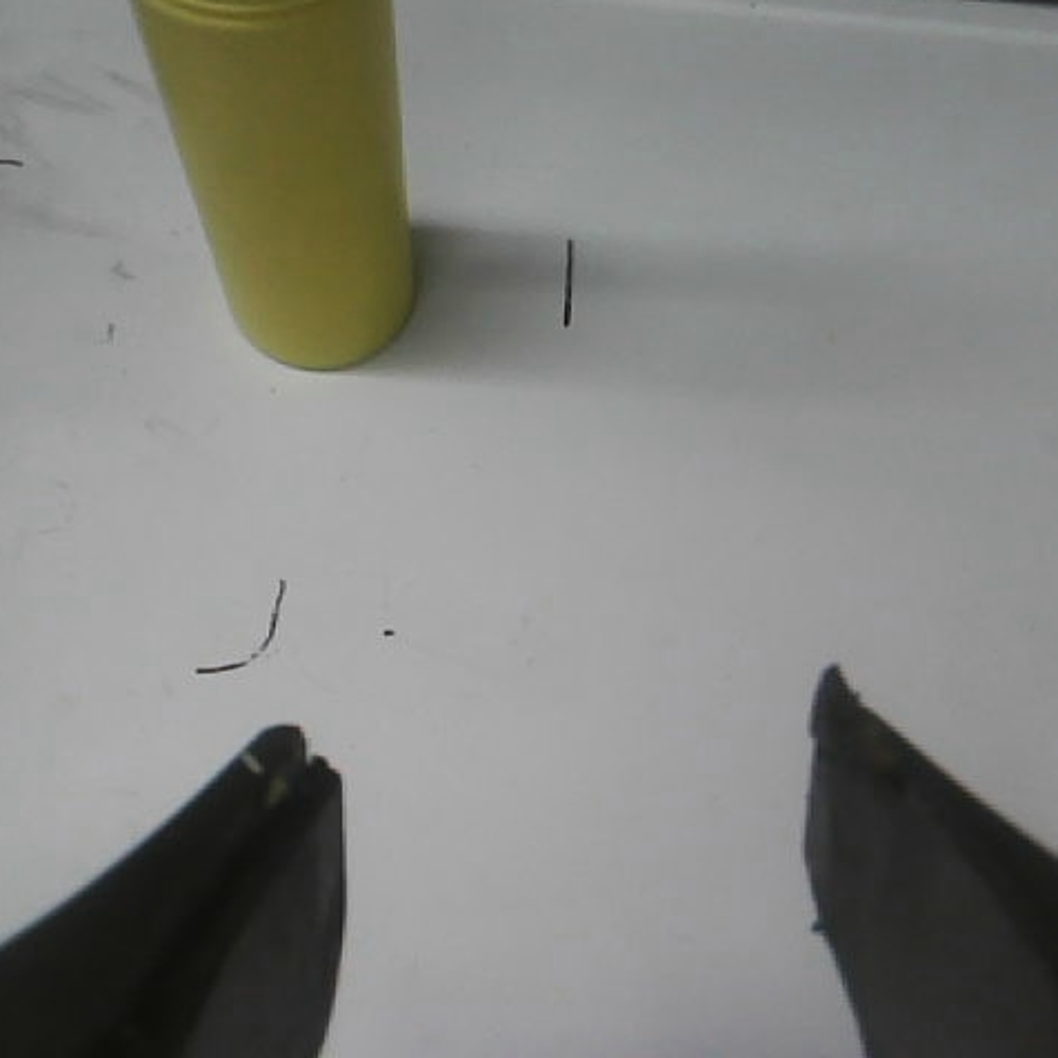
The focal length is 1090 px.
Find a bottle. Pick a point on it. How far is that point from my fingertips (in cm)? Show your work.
Where the fingertips would meet: at (574, 799), depth ≈ 11.7 cm
Bottle: at (278, 85), depth ≈ 26.4 cm
Forward = object depth - fingertip depth = 26.4 - 11.7 = 14.7 cm
Right of the fingertips ≈ -6.7 cm
Down from the fingertips ≈ -13.1 cm
Straight-line distance = √(forward² + right² + down²) = √(14.7² + (-6.7)² + (-13.1)²) = 20.8 cm
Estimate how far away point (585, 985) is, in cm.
29.1
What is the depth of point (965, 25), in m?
0.47
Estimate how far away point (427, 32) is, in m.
0.45
